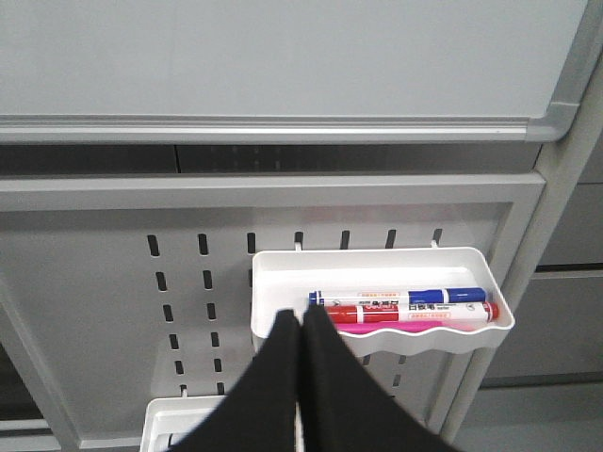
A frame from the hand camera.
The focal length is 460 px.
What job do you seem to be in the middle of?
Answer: Perhaps handling markers and a tray
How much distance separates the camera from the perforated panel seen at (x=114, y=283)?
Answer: The camera is 399 mm from the perforated panel seen at (x=114, y=283).
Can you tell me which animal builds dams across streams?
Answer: The beaver
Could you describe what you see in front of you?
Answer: I see a light grey panel with rows of dark slots, and a white tray on it with blue and red marker-like items and something pink inside. Part of another white tray shows at the bottom, and a large plain pale surface fills the top. My dark gripper reaches in from the bottom edge.
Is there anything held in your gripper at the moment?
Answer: Nothing that I can see
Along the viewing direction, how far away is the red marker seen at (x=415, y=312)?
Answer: It's about 365 mm away.
